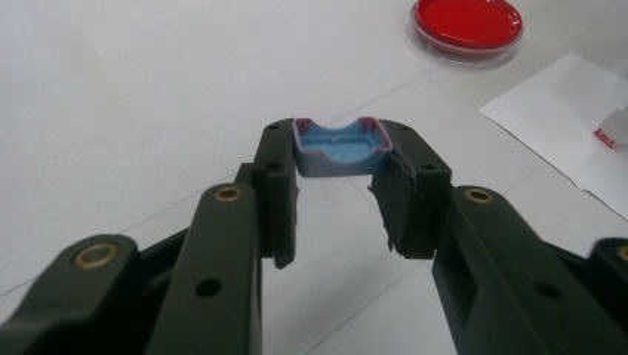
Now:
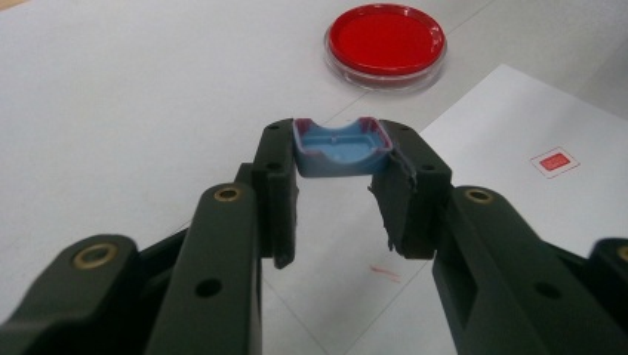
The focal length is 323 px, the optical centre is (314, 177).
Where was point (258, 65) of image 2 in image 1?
[347, 28]
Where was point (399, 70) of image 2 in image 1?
[480, 43]
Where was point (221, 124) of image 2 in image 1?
[316, 71]
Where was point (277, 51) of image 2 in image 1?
[364, 18]
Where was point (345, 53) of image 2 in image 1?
[430, 24]
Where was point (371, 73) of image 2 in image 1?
[454, 43]
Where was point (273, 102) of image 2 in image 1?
[361, 59]
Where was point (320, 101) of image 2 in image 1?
[404, 63]
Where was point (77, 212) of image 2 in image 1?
[195, 123]
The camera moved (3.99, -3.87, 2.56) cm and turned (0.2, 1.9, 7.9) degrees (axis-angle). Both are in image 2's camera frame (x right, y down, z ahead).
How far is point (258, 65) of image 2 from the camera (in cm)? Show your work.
Match in image 1: (347, 28)
Lens distortion: small
With the camera's turn undone = (347, 28) rotated by (-0.2, -1.9, -7.9) degrees = (316, 27)
Parallax in x = 316 - 258 = 58 px
Pixels from centre = 316 - 314 = 2 px
Depth = (focal length * move right - pixels from centre * move ahead) / parallax = (323 * 3.99 - 2 * 2.56) / 58 = (1288.77 - 5.12) / 58 = 1283.65 / 58 = 22.1 cm
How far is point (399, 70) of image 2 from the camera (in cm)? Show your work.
Match in image 1: (480, 43)
Lens distortion: small
With the camera's turn undone = (480, 43) rotated by (-0.2, -1.9, -7.9) degrees = (447, 26)
Parallax in x = 447 - 399 = 48 px
Pixels from centre = 447 - 314 = 133 px
Depth = (focal length * move right - pixels from centre * move ahead) / parallax = (323 * 3.99 - 133 * 2.56) / 48 = (1288.77 - 340.48) / 48 = 948.29 / 48 = 19.8 cm
